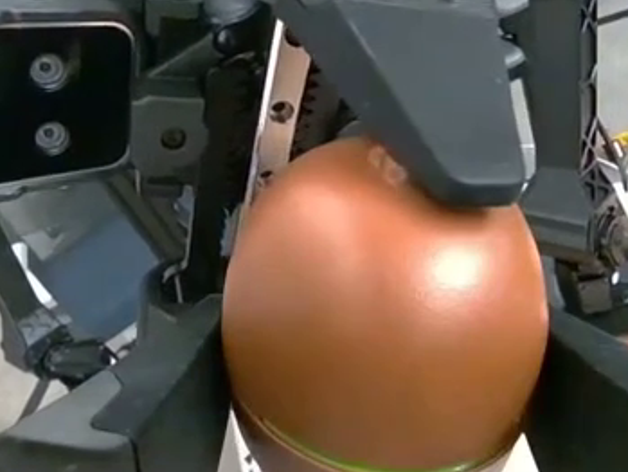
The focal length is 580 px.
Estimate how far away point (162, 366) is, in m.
0.074
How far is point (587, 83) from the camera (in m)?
0.446
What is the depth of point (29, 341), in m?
0.661
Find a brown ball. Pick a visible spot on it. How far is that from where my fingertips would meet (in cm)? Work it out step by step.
Where the fingertips would meet: pixel (376, 319), depth ~ 10.9 cm
Brown ball: pixel (387, 317), depth ~ 7.3 cm
Ahead = object depth - fingertip depth = 7.3 - 10.9 = -3.6 cm
Right of the fingertips ~ -0.2 cm
Down from the fingertips ~ -0.6 cm
Distance = sqrt(ahead**2 + right**2 + down**2) = sqrt((-3.6)**2 + (-0.2)**2 + (-0.6)**2) = 3.7 cm
